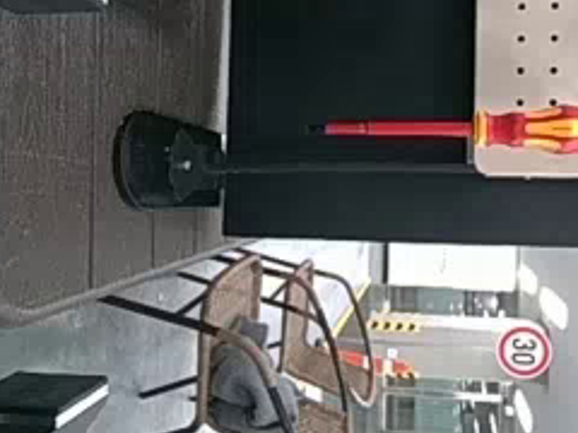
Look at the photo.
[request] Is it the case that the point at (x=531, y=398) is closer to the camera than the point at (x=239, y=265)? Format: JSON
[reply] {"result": false}
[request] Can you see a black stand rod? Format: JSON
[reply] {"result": true}
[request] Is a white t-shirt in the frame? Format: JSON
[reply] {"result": false}
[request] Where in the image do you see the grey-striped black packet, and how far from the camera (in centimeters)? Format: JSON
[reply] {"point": null, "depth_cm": null}
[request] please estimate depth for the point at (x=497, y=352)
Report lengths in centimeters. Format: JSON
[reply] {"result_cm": 436.9}
